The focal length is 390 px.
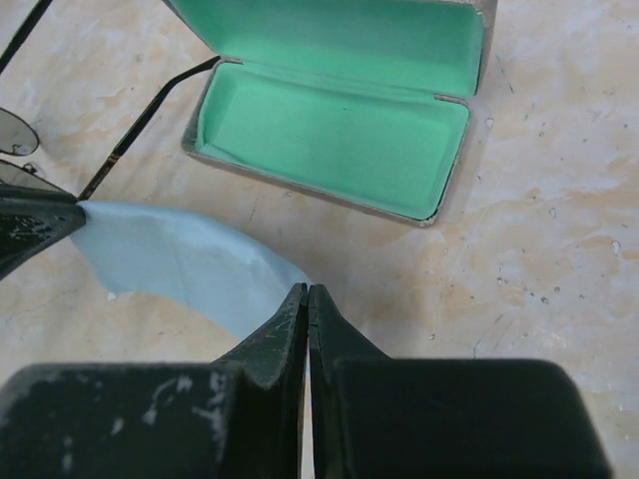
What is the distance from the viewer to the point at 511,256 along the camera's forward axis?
188 millimetres

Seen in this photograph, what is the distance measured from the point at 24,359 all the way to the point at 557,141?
0.36m

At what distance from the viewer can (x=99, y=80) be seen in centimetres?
29.9

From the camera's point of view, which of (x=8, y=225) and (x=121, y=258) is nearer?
(x=8, y=225)

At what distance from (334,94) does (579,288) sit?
0.531 ft

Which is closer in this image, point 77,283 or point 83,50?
point 77,283

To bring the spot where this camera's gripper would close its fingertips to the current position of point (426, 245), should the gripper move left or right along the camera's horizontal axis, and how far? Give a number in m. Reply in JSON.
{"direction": "right", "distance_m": 0.059}

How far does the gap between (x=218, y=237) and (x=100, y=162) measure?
0.17 m

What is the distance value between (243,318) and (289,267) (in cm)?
3.8

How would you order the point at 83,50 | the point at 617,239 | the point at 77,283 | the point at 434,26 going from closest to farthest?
the point at 434,26 < the point at 617,239 < the point at 77,283 < the point at 83,50

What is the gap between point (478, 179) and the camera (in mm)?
200

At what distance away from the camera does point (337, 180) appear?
0.722ft

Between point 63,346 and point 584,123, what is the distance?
1.106 ft

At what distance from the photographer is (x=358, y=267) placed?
21.0cm

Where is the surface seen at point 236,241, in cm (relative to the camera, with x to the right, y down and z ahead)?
(-3.5, 0.0, 16.4)

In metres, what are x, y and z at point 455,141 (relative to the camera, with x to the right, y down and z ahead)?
(0.068, -0.051, 0.195)

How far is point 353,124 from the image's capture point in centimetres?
22.4

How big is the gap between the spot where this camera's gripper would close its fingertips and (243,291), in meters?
0.04

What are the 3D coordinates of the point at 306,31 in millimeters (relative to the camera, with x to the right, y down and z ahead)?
(-7, -104, 192)

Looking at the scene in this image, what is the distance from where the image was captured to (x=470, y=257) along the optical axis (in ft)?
0.64

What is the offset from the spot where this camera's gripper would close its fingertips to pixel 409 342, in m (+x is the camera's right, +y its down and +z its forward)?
(0.049, 0.030, 0.046)

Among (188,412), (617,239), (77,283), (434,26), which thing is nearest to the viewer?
(188,412)

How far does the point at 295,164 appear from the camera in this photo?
0.23m

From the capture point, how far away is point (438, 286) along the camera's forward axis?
196 mm

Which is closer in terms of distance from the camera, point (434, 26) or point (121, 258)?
point (434, 26)

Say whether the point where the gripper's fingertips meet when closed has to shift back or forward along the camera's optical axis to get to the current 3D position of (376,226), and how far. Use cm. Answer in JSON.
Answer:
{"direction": "forward", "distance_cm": 6.2}

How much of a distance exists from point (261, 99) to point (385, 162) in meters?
0.09
